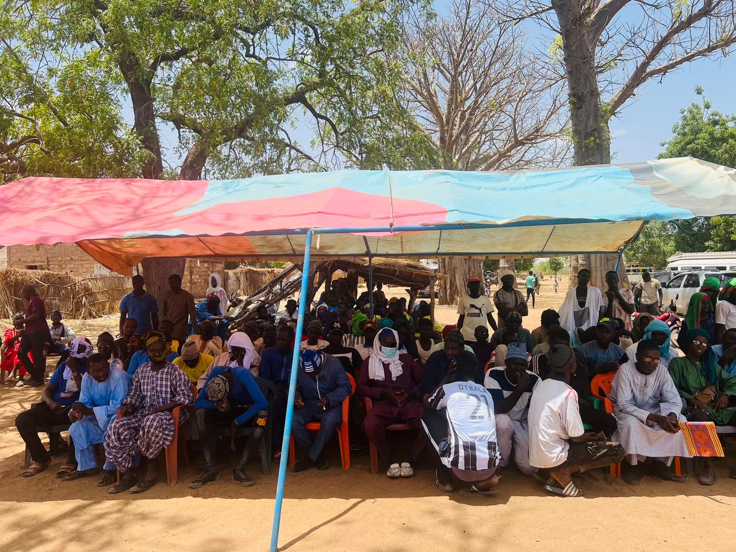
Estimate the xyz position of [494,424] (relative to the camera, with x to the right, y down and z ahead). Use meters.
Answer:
(1.05, 1.23, 4.26)

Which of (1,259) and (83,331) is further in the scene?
(1,259)

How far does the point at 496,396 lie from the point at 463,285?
17747 mm

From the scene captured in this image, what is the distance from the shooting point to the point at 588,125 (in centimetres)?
1016

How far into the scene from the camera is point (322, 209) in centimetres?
478

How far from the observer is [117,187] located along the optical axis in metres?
6.23

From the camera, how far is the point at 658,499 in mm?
4164

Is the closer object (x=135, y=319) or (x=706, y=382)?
(x=706, y=382)

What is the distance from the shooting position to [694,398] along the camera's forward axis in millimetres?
4762

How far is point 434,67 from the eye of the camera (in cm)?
2109

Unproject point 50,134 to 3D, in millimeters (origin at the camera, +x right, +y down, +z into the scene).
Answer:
(-5915, -2639, 9547)

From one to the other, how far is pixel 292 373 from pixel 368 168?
9.44 metres

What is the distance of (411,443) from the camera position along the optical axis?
5527 millimetres

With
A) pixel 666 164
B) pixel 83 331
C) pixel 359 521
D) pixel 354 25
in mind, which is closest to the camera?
pixel 359 521

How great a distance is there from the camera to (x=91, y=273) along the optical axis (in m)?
21.0

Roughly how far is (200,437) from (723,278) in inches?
677

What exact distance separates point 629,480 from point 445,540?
1.96 metres

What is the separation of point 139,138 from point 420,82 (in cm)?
1414

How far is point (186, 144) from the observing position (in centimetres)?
1201

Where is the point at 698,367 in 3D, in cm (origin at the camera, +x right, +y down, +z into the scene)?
(317, 87, 492)

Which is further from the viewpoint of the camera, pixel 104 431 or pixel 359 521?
pixel 104 431

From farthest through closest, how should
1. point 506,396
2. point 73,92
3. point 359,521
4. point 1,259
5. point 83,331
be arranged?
point 1,259 → point 83,331 → point 73,92 → point 506,396 → point 359,521

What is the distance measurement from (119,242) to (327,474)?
14.5 feet
